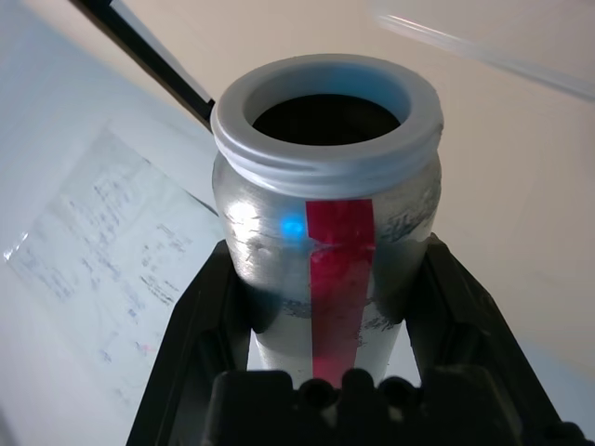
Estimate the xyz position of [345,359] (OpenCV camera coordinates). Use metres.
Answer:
(0.012, 0.035, 0.096)

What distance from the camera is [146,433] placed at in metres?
0.060

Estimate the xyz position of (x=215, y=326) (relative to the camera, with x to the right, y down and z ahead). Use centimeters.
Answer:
(-1.8, 2.2, 7.7)

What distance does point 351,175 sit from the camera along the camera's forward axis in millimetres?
60

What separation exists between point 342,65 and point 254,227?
0.140ft

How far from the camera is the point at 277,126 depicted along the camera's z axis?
8.9 cm

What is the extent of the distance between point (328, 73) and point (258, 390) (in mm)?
68

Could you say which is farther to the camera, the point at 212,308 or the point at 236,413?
the point at 212,308

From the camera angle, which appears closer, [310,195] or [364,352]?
[310,195]

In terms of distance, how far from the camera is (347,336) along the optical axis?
0.088 m

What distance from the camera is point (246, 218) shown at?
0.071 m

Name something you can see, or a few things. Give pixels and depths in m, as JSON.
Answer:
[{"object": "bottle", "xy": [325, 232], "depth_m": 0.066}]

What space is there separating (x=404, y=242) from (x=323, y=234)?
18mm

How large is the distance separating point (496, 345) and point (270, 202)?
2.05 inches

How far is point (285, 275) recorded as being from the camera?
2.94 inches

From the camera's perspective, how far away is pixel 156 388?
0.220 ft

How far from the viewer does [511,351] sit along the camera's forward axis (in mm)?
69
